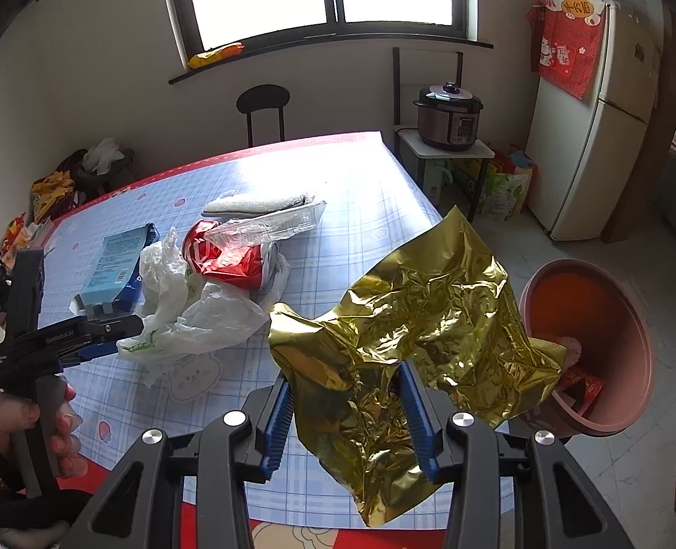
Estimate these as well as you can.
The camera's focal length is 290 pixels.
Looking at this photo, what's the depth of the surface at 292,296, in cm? 30.7
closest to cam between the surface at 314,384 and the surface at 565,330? surface at 314,384
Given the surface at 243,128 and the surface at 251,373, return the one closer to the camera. surface at 251,373
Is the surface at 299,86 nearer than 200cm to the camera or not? Yes.
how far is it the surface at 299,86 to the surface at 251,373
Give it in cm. 132.1
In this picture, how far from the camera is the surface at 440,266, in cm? 14.3
